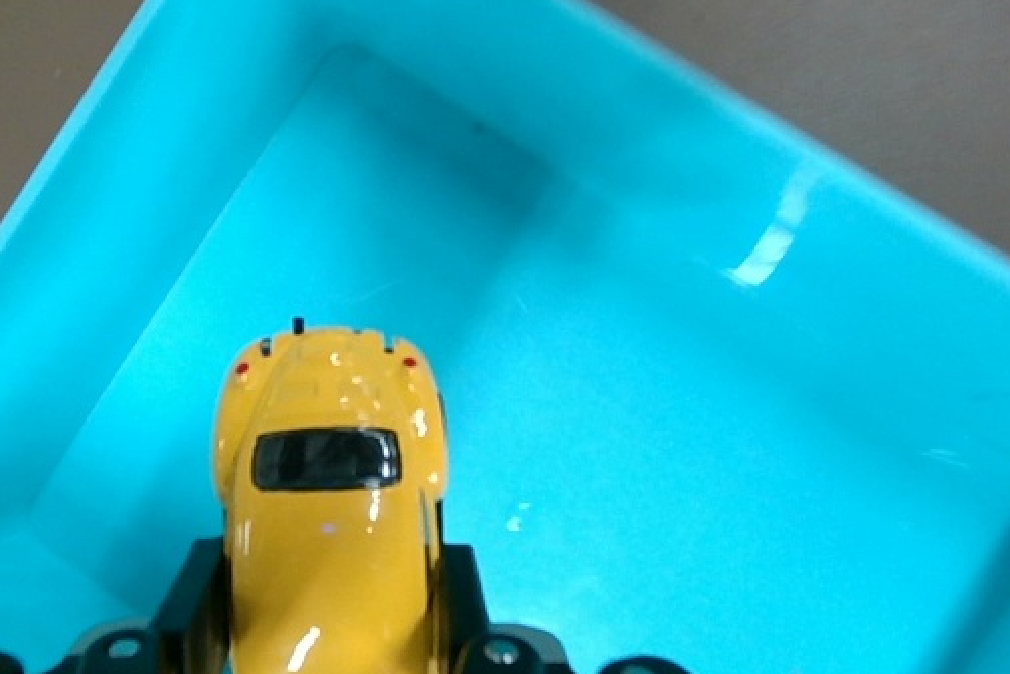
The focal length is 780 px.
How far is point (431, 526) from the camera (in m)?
0.15
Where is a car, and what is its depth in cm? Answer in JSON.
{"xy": [328, 427], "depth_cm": 14.4}
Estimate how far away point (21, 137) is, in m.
0.30
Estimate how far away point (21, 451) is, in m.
0.26
